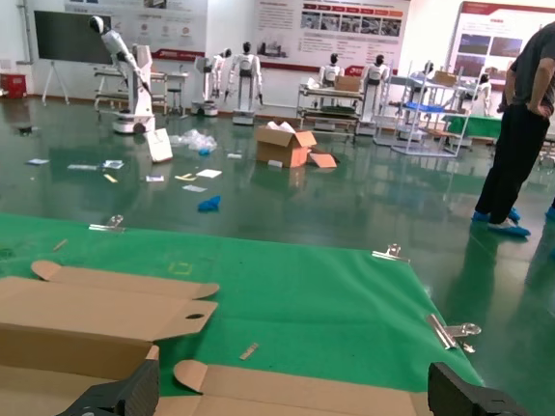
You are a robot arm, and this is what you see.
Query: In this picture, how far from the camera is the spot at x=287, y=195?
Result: 3.61 metres
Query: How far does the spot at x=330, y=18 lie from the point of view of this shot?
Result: 5.80 metres
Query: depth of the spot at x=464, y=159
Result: 5.47 metres
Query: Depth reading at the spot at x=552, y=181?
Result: 4.83 metres
